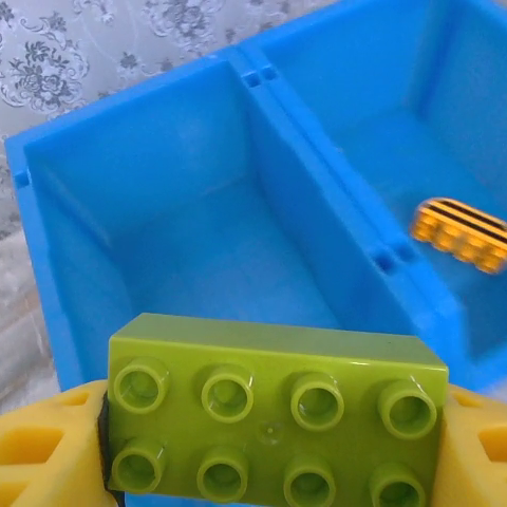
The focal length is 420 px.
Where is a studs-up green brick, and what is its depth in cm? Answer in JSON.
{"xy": [261, 414], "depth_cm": 7.5}
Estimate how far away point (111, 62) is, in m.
0.307
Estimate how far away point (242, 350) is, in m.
0.075
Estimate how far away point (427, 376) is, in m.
0.073
